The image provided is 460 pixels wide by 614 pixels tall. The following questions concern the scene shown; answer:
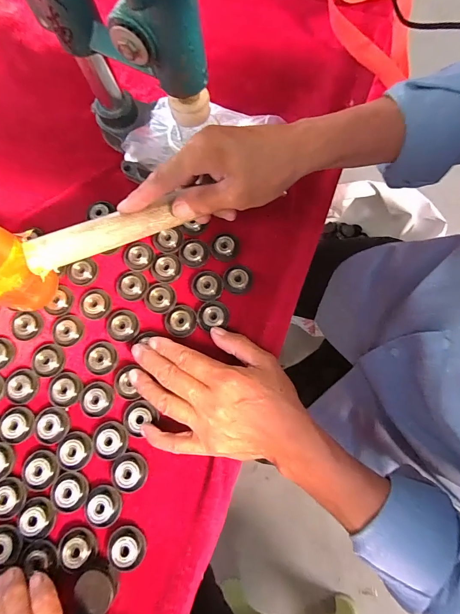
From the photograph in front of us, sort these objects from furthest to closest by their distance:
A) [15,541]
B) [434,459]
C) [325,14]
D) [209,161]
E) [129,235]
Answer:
[325,14] > [434,459] > [15,541] > [129,235] > [209,161]

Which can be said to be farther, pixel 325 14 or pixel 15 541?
pixel 325 14

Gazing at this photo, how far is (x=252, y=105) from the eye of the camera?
418 mm

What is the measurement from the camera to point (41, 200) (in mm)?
395

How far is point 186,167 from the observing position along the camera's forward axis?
0.25 metres

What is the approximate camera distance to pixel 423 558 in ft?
0.92

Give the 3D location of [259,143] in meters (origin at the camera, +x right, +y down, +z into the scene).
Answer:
(0.022, -0.123, 0.240)

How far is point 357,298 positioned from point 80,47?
1.548 ft

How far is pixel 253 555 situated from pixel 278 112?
3.478ft

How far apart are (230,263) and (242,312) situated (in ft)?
0.19

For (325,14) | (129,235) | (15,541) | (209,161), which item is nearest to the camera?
(209,161)

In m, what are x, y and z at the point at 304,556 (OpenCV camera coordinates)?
(0.214, 0.704, 1.013)

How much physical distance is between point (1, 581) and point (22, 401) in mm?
140

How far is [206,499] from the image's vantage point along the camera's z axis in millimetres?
316

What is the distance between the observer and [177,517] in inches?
12.52

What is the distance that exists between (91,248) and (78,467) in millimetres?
204

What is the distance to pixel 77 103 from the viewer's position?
0.42 m

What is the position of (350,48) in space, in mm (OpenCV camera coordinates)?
(157, -339, 404)

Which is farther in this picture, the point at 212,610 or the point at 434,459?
the point at 212,610

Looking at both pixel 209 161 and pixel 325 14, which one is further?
pixel 325 14

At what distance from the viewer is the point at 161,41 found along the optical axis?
227 millimetres

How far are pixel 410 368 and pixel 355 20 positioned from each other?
0.48 m

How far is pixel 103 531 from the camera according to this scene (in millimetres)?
319
